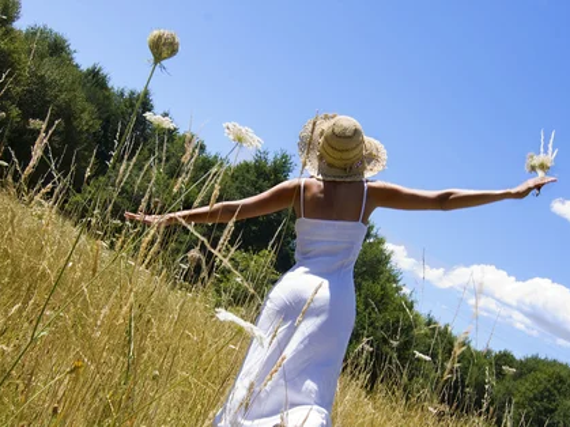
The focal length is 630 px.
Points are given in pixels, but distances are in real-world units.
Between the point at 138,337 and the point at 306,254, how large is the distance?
1.06 metres

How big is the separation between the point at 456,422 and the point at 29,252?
12.6 feet

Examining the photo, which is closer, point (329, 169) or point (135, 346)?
point (135, 346)

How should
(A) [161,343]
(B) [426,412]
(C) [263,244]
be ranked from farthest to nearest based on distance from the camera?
(C) [263,244] → (B) [426,412] → (A) [161,343]

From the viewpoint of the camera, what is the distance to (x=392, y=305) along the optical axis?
1131cm

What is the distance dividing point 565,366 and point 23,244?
17.1 m

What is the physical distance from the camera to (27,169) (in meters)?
2.15

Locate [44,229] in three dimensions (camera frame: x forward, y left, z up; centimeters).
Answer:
(238, 90, -6)

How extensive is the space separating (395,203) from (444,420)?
276 cm

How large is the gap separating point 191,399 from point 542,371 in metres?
15.5

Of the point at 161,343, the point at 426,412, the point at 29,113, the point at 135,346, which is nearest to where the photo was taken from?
the point at 135,346

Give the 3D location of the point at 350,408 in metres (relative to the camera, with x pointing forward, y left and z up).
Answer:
(4.07, -0.42, -1.26)

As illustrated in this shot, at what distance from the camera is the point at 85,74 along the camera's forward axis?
29.2m

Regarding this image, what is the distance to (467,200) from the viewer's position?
320 centimetres

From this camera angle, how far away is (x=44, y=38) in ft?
85.4

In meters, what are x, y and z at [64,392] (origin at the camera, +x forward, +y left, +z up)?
(1.67, 0.58, -0.47)

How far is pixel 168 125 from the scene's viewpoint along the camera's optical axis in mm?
2815

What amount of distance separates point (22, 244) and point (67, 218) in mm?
1117

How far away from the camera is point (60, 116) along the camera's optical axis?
873 inches

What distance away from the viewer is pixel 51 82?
21919mm

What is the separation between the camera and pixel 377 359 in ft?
38.9

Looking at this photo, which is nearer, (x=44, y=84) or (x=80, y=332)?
(x=80, y=332)
